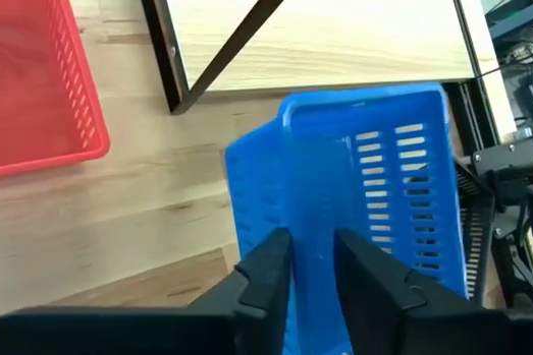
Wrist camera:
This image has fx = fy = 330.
The lateral move that lines the hand up with the blue basket at 342,166 is 1.5 centimetres right.
To line up on the red basket at 33,127, the camera view shows the gripper should go up.
Counting only the direction the gripper points, the blue basket at 342,166 is ahead of the jaw tips by 5.2 centimetres.
The side-to-side move that centers the gripper on the black basket at 476,197 is 23.8 centimetres right.
As far as I can tell, the red basket at 33,127 is 22.3 centimetres from the camera.
